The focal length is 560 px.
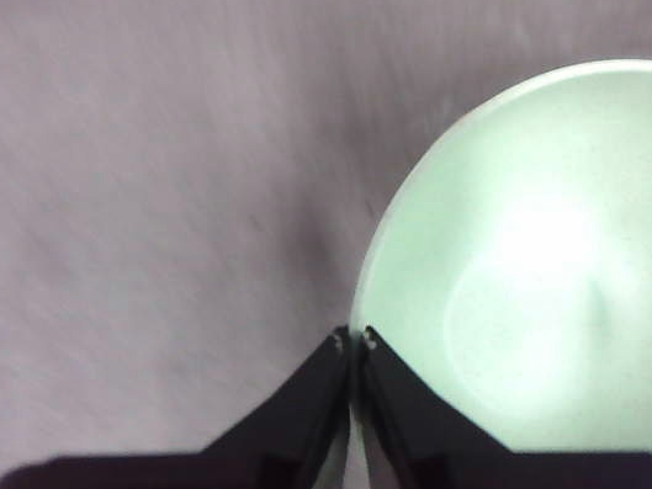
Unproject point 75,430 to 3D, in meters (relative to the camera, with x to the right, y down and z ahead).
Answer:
(-0.152, 0.113, 0.353)

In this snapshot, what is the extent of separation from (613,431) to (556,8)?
0.311 m

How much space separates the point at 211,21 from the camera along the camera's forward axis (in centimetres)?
40.2

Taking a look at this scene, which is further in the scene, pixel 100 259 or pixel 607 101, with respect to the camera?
pixel 100 259

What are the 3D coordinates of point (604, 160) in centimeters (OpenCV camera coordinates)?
(7.8, -2.4, 15.4)

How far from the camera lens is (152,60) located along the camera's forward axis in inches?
15.73

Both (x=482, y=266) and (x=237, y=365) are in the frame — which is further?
(x=237, y=365)

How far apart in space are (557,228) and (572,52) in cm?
25.2

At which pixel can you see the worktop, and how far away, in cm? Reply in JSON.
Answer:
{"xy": [134, 181], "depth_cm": 38.3}

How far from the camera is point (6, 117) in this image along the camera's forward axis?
15.87 inches

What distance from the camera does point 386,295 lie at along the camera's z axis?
151 millimetres

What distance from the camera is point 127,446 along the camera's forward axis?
34.7cm

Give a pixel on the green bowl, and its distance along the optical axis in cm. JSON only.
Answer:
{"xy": [567, 267], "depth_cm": 17.2}

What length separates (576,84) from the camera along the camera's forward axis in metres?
0.134

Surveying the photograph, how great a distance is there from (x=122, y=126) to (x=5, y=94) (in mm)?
92

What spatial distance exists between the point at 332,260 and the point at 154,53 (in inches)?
7.73

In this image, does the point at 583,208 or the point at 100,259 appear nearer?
the point at 583,208

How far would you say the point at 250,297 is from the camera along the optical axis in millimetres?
358

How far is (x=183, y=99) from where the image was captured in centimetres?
39.1
